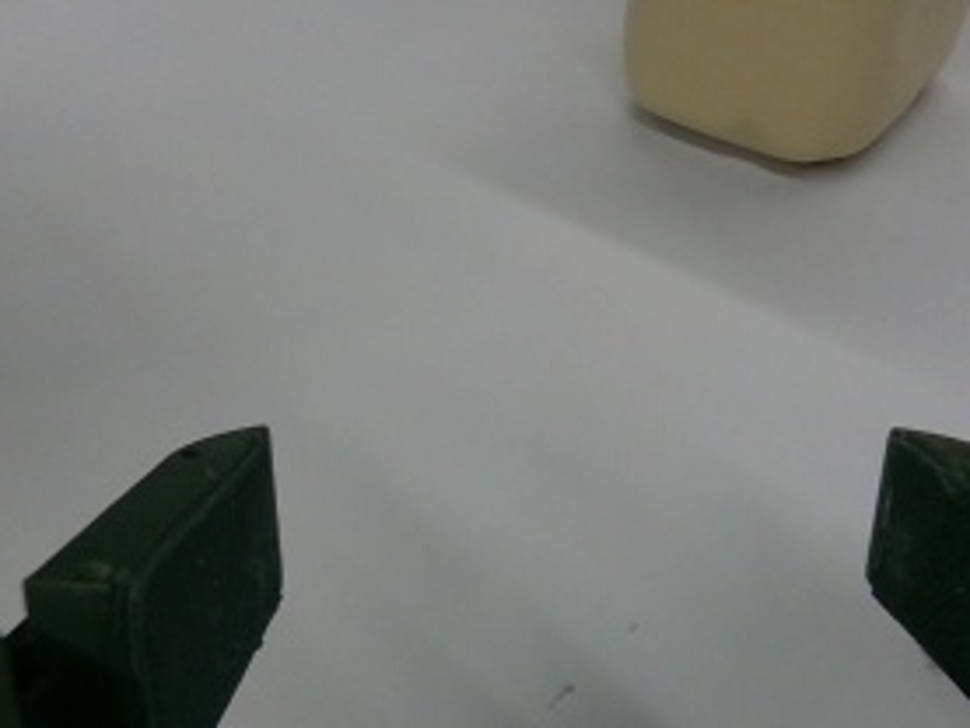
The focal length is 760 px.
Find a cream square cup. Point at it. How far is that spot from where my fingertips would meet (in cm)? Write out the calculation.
Where the fingertips would meet: pixel (566, 463), depth ≈ 11.2 cm
Cream square cup: pixel (789, 78), depth ≈ 20.0 cm
Forward = object depth − fingertip depth = 20.0 − 11.2 = 8.8 cm
Right of the fingertips ≈ 6.6 cm
Down from the fingertips ≈ -9.6 cm
Straight-line distance = √(forward² + right² + down²) = √(8.8² + 6.6² + (-9.6)²) = 14.6 cm
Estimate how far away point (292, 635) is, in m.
0.157
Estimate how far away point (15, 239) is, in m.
0.255
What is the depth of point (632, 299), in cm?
20.3
